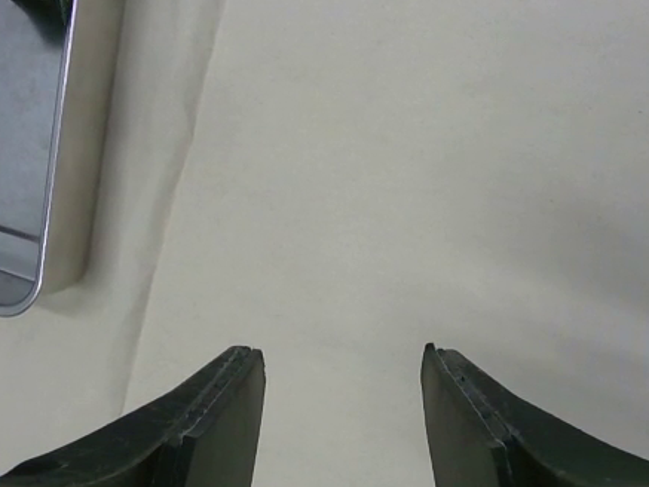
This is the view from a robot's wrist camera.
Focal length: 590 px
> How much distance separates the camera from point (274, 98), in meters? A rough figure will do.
The depth is 0.30 m.
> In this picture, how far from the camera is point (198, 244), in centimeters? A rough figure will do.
It's about 33 cm away.
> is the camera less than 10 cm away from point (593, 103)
no
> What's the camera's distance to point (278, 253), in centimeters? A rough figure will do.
The camera is 31 cm from point (278, 253).
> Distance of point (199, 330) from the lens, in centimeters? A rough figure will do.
Somewhere near 33 cm.
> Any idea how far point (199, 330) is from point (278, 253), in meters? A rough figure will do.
0.07 m
